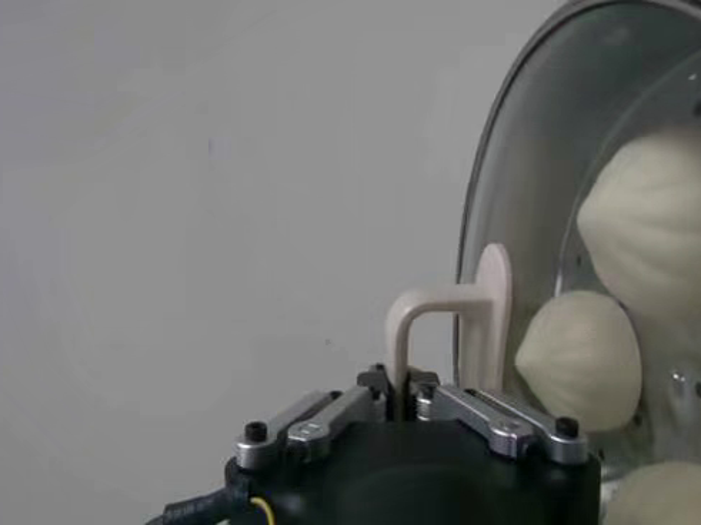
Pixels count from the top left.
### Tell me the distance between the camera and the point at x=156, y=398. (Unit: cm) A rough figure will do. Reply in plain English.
Looks like 57 cm.

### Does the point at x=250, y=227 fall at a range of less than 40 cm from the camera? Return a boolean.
false

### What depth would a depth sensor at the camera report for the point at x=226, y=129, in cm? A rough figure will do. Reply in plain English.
53 cm or so.

